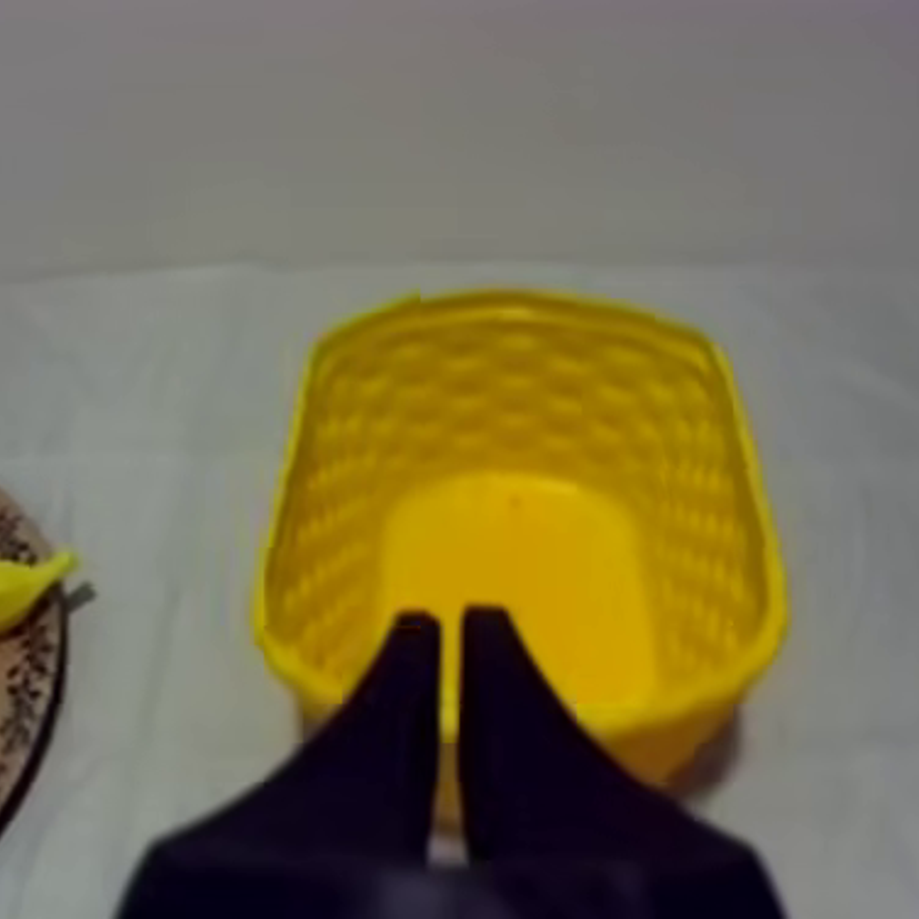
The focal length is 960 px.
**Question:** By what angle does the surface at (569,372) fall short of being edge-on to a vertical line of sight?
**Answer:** 8°.

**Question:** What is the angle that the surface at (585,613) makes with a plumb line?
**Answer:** 89°.

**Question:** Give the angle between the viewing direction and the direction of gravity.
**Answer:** 45°.

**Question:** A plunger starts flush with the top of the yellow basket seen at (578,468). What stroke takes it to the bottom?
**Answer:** 10.4 centimetres.

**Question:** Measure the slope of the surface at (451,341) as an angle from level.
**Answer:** 90°.

